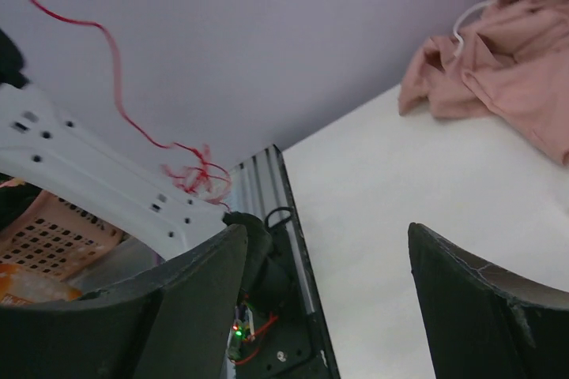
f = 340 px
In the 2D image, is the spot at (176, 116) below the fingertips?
No
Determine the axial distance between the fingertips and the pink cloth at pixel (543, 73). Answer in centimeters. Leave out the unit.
29.8
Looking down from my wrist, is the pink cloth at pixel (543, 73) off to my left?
No
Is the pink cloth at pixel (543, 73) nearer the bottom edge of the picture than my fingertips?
No
